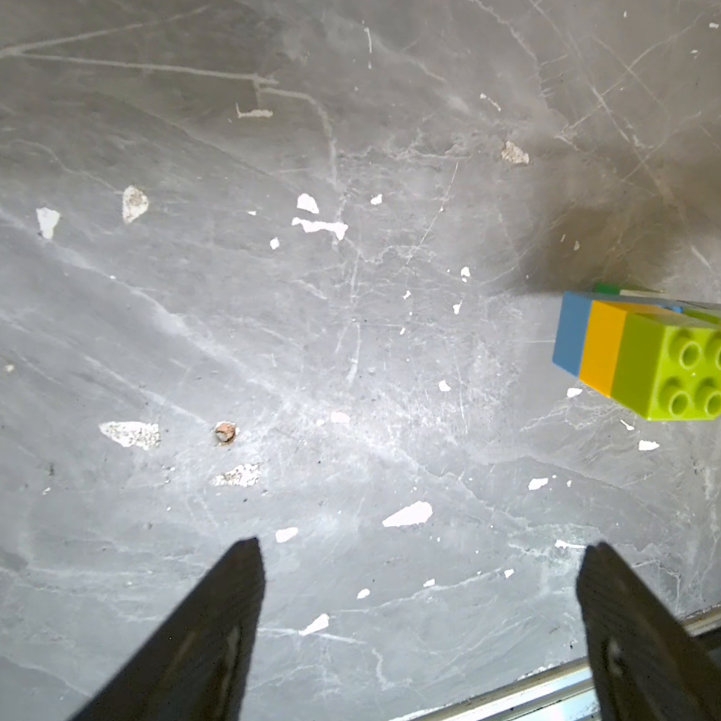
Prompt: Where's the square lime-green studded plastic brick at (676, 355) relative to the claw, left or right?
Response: The square lime-green studded plastic brick at (676, 355)? right.

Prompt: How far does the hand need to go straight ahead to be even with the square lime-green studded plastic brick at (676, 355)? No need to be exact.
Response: Estimated 8 cm.

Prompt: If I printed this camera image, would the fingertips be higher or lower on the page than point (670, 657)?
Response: In the camera image, the fingertips appear higher than point (670, 657).

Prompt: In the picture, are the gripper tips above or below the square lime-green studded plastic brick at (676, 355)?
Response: In the picture, the gripper tips are below the square lime-green studded plastic brick at (676, 355).

